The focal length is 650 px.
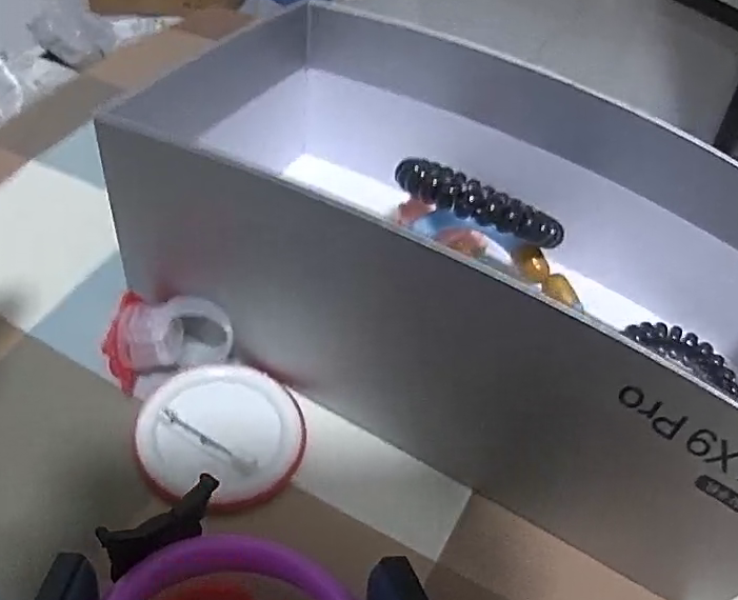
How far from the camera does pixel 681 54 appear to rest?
5.199 ft

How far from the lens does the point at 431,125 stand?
0.206 metres

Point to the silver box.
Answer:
[430,345]

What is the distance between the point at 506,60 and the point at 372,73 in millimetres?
46

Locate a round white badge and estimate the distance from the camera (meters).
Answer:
[224, 437], 0.150 meters

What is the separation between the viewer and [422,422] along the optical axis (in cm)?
14.5

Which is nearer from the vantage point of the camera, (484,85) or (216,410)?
(216,410)

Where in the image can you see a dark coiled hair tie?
[682, 351]

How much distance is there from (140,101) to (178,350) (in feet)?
0.207

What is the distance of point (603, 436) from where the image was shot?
119 mm

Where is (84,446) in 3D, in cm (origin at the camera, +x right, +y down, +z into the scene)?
(-6.8, 3.5, 14.4)

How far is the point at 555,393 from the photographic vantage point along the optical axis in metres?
0.119

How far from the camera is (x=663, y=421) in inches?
4.28

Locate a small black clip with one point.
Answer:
[161,524]

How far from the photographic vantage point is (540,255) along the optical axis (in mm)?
183

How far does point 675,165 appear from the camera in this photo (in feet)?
0.565

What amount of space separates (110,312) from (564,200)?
0.465 ft

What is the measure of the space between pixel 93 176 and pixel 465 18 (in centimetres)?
142.5

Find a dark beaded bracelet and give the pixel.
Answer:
(477, 203)

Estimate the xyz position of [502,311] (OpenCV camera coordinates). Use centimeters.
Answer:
(2.4, 0.2, 11.5)

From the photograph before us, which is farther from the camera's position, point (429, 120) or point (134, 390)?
point (429, 120)

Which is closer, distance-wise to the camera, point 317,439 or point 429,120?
point 317,439
